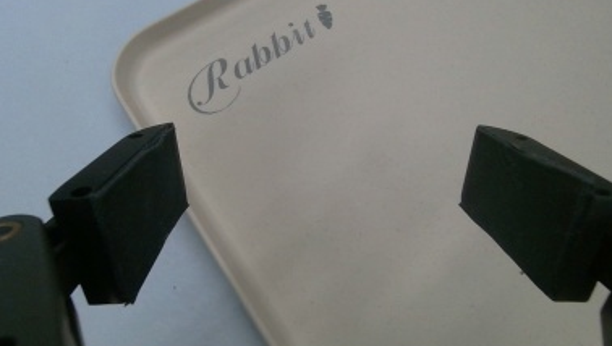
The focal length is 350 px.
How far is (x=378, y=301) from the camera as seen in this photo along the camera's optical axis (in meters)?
0.150

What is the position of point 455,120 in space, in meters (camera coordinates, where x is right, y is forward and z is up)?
(0.078, 0.184, 0.028)

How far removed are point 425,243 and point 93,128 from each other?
0.588ft

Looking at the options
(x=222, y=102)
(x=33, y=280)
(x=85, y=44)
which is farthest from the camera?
(x=85, y=44)

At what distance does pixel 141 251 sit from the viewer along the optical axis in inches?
3.14

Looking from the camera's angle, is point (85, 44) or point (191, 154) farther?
point (85, 44)

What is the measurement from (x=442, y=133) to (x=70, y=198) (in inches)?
6.49

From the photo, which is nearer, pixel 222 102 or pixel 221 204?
pixel 221 204

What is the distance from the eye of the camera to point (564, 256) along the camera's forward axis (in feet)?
0.230

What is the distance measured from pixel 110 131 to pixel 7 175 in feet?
0.178

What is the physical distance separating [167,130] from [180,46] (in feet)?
0.438

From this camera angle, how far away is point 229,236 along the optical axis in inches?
6.35

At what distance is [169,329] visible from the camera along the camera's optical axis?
0.147 m

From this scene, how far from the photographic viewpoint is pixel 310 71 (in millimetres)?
198

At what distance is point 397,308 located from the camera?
148 mm

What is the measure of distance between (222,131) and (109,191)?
11.7 cm

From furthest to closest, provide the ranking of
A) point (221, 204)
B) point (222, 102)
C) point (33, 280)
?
point (222, 102) > point (221, 204) > point (33, 280)

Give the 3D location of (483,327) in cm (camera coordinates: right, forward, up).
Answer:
(7.4, 14.5, -6.4)

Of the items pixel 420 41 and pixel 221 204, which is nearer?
pixel 221 204

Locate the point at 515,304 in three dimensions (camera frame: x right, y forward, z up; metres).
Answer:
(0.089, 0.148, -0.056)

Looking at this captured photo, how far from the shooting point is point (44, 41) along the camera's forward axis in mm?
212

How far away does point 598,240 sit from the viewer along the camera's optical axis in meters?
0.067

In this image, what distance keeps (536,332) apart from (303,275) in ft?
0.325
